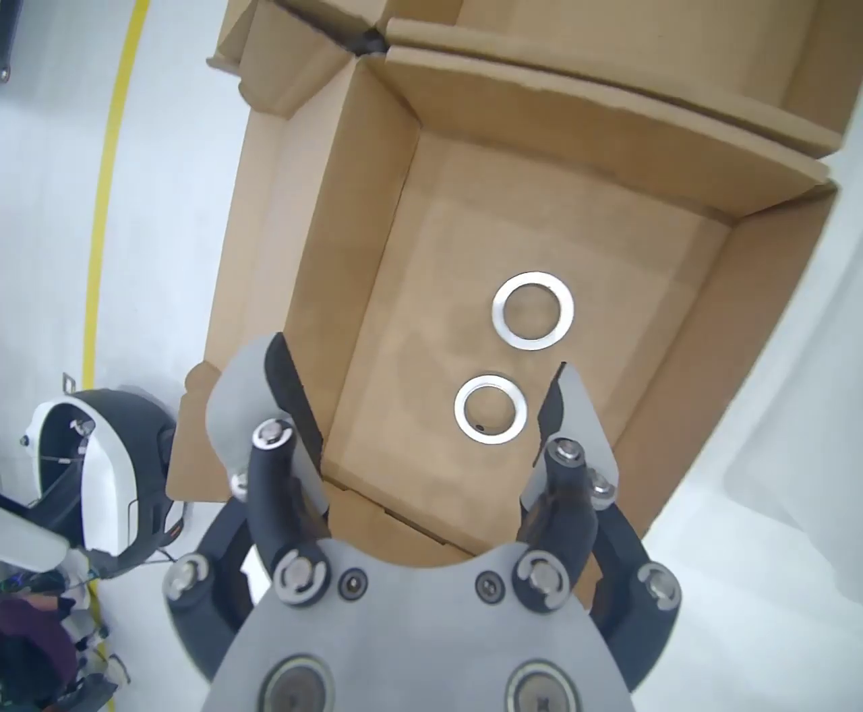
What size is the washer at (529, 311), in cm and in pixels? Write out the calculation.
Actual size ≈ 4.9 cm
Endpoints: (492, 311), (574, 311)
Size in the image = 574 − 492 = 82 px
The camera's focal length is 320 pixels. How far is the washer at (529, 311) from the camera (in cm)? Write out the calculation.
Depth = focal length × actual size / size in the image = 320 × 4.9 / 82 = 19.1 cm
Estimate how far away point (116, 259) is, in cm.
127.9
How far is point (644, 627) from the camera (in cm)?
6.1
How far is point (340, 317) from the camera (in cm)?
23.7
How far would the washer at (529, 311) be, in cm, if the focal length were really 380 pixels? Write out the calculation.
Depth = focal length × actual size / size in the image = 380 × 4.9 / 82 = 22.7 cm
